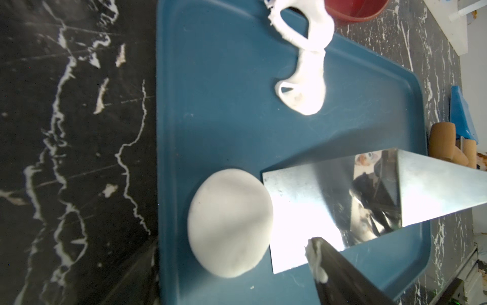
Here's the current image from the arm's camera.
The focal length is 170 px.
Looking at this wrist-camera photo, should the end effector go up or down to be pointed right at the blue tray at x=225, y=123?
Up.
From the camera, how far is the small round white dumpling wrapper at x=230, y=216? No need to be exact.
108 mm.
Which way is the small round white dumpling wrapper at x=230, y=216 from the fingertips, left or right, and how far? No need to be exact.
5 mm to the left.
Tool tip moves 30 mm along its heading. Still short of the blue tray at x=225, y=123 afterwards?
Yep.
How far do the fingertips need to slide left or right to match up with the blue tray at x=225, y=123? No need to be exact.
9 mm to the left.
